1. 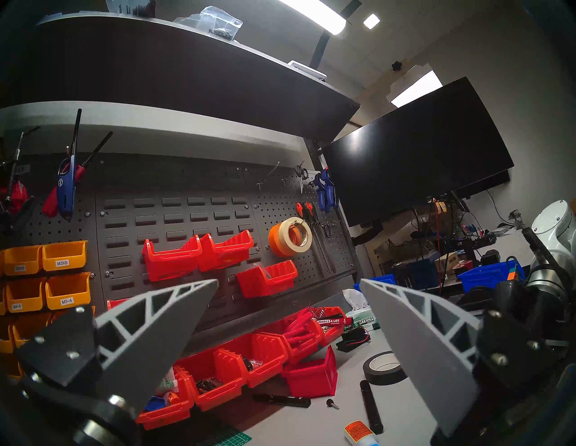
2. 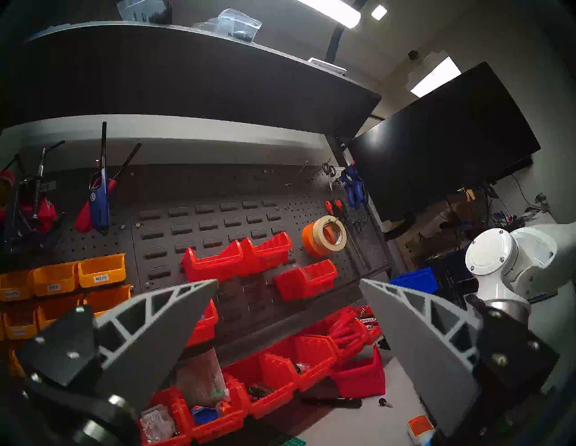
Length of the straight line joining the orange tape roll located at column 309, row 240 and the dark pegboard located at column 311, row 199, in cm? 21.5
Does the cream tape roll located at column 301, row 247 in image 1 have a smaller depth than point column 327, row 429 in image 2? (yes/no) no
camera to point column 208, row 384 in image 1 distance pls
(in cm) 43.2
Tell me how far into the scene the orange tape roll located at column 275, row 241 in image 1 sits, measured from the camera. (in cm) 70.3
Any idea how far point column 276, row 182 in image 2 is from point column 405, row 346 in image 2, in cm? 75.9
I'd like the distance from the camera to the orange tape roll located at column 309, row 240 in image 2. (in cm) 70.4
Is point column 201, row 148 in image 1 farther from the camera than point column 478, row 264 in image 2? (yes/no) yes
